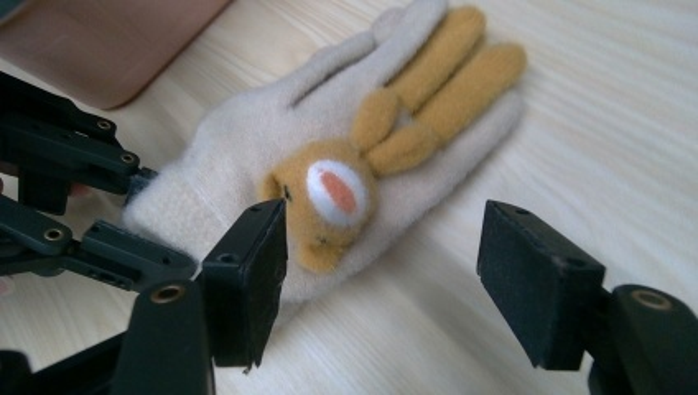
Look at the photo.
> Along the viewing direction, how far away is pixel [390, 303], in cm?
15.2 cm
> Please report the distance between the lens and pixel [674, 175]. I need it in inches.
5.6 in
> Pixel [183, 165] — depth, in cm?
15.8 cm
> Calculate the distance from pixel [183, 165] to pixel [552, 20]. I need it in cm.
19.2 cm
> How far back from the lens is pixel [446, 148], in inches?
6.1 in
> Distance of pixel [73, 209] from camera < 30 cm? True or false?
true
